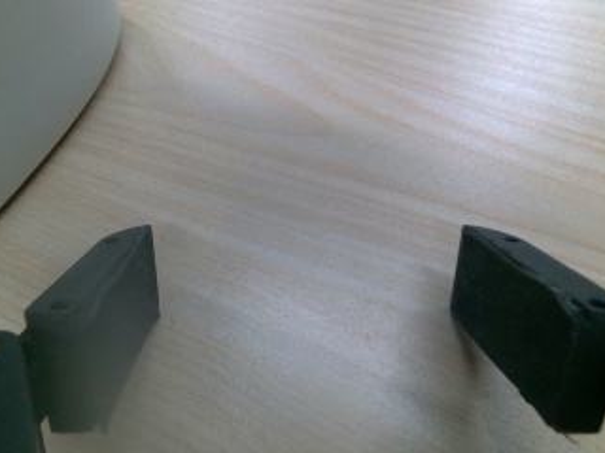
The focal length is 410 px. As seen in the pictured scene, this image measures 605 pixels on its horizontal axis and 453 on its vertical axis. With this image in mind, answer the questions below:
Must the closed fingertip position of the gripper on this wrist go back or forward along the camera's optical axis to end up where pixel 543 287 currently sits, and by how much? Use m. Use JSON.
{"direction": "back", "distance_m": 0.043}

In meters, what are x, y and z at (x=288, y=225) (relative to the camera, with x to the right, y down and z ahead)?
(-0.005, 0.000, 0.126)

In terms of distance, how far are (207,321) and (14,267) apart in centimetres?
6.6

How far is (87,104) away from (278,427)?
132 millimetres

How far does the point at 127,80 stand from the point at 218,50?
0.038 metres

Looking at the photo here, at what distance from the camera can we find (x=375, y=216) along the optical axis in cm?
12.6

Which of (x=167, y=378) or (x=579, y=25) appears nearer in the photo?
(x=167, y=378)

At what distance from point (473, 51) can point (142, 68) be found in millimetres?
128

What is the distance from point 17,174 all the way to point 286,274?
0.325 feet

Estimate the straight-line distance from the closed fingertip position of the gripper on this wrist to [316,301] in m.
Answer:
0.016

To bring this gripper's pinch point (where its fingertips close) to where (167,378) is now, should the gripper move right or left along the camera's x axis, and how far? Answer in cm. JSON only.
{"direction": "left", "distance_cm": 3.6}

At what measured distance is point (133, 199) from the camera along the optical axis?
132mm

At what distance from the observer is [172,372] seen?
0.108m

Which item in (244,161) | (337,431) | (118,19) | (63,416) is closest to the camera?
(63,416)

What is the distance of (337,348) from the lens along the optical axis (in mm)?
112

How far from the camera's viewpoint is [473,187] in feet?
0.429

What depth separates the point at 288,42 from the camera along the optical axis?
0.165 metres

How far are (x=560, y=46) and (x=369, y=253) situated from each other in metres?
0.118

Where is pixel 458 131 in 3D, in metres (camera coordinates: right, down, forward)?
(0.051, -0.032, 0.140)

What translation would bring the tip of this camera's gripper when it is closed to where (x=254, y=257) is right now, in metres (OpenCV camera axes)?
(-0.014, 0.003, 0.009)

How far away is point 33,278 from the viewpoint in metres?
0.119

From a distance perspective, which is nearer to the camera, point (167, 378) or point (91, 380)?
point (91, 380)

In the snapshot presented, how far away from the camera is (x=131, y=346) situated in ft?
0.273

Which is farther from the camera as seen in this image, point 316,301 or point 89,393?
point 316,301

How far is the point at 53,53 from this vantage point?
0.432ft

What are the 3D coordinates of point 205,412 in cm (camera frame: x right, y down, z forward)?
(-2.5, 4.8, 10.5)

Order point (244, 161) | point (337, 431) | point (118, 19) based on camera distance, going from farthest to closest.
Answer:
point (118, 19)
point (244, 161)
point (337, 431)
